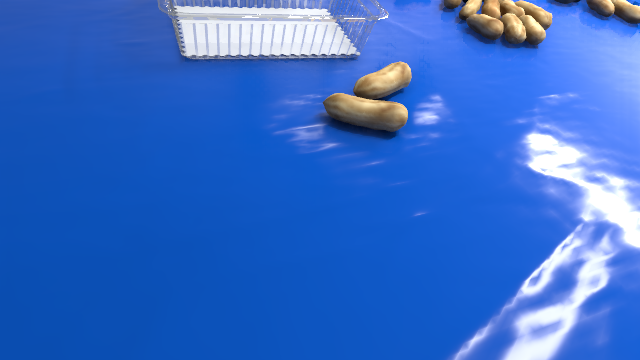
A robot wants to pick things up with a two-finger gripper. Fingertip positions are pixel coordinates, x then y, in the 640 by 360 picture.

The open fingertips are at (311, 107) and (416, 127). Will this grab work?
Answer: Yes

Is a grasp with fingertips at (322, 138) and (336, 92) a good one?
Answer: Yes

